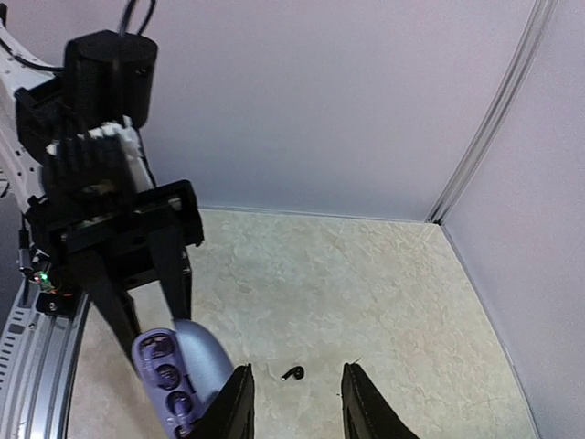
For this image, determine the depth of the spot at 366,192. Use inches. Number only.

26.7

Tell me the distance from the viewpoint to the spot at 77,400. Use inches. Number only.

10.9

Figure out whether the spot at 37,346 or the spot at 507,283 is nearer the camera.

spot at 37,346

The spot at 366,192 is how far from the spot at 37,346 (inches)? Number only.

26.7

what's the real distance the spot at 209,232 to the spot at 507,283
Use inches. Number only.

22.8

